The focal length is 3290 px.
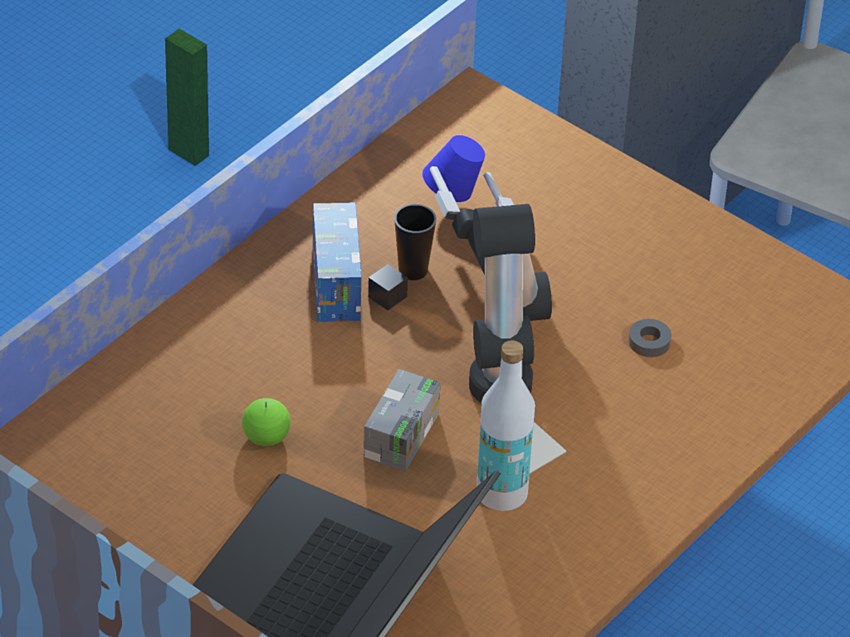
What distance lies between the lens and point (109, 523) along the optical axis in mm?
4765

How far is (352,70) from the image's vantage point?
6.84 metres

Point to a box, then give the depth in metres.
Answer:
(336,262), 5.028 metres

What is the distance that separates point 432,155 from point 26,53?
1741 millimetres

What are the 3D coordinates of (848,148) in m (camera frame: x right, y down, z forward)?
(0.776, -0.311, 6.028)

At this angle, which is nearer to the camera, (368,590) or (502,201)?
(368,590)

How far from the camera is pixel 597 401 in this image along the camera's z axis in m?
4.97

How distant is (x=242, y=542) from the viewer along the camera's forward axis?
4732mm

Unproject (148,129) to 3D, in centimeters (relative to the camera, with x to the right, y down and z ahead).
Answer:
(-56.3, -38.4, 669.0)

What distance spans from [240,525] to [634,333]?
71.3 centimetres

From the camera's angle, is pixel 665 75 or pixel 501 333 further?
pixel 665 75

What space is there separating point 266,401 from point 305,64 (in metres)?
2.09

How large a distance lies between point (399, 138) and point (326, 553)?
915 mm

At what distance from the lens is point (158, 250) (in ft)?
16.42

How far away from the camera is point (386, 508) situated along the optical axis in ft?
15.76

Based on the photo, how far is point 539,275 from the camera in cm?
499.9

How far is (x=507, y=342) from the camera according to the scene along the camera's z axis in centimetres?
462.8

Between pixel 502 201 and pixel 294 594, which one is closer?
pixel 294 594
